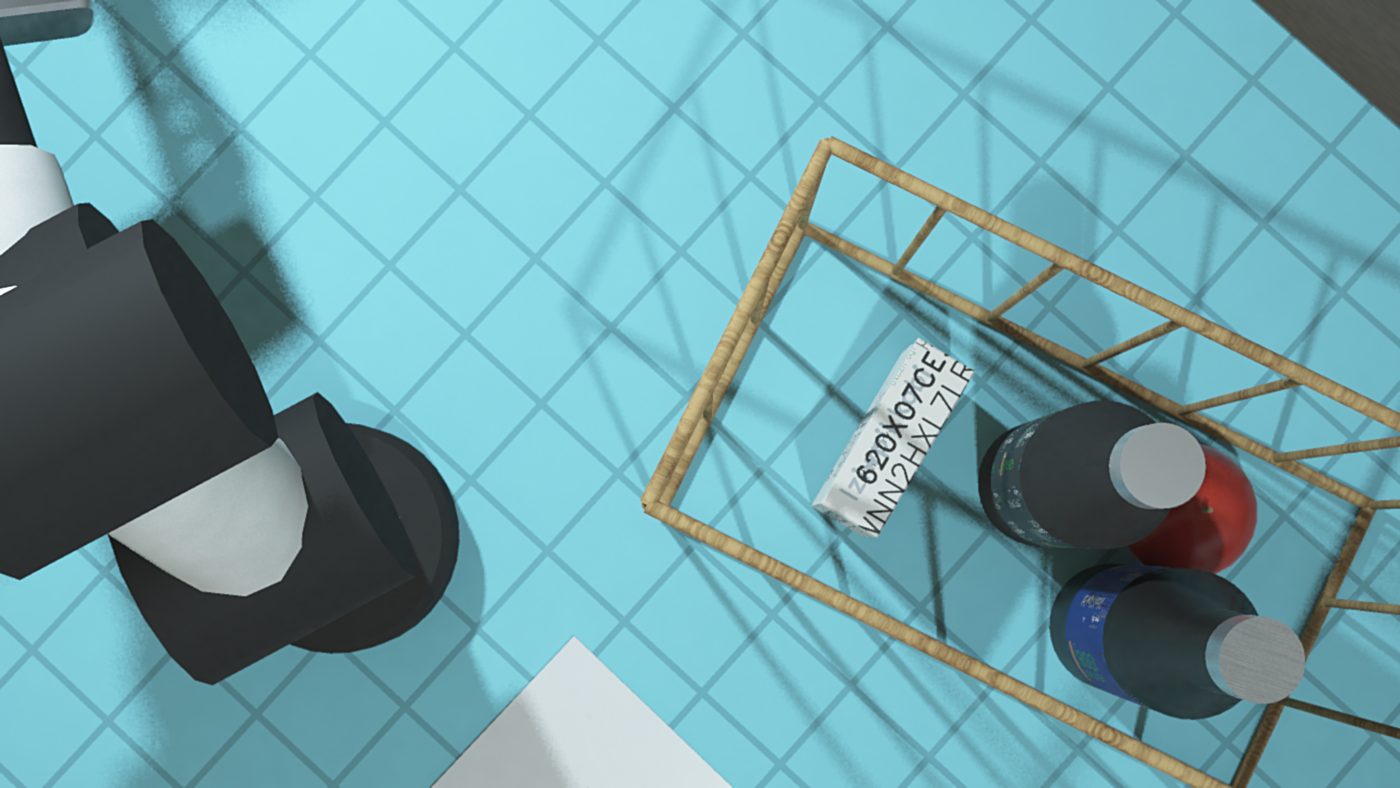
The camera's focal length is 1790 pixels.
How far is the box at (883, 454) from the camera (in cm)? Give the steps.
Real size: about 8.8 cm
Opposite edges: (842, 524), (943, 353)
Size in pixels = sqrt((943 - 842)^2 + (524 - 353)^2) = 199 px
Depth = focal length * real size / size in pixels = 1790 * 8.8 / 199 = 79.2 cm
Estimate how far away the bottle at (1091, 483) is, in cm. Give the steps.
Real size: about 5.8 cm
Opposite edges: (1091, 401), (1091, 548)
Size in pixels = 548 - 401 = 147 px
Depth = focal length * real size / size in pixels = 1790 * 5.8 / 147 = 70.6 cm
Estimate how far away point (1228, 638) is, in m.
0.626
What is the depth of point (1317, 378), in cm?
67.3
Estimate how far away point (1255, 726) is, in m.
0.852
